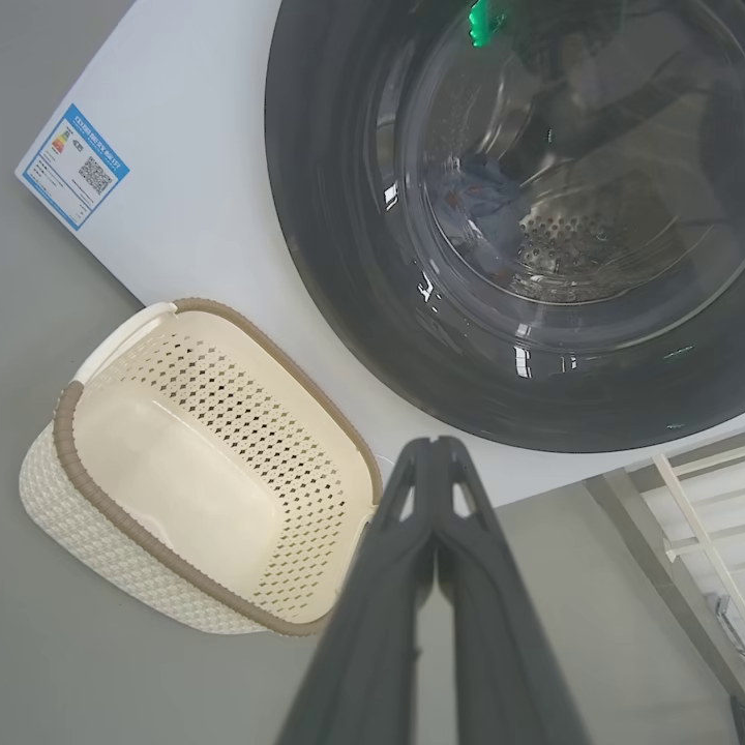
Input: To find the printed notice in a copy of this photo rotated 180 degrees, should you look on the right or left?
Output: right
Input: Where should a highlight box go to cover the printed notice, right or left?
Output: left
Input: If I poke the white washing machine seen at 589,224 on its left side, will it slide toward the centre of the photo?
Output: no
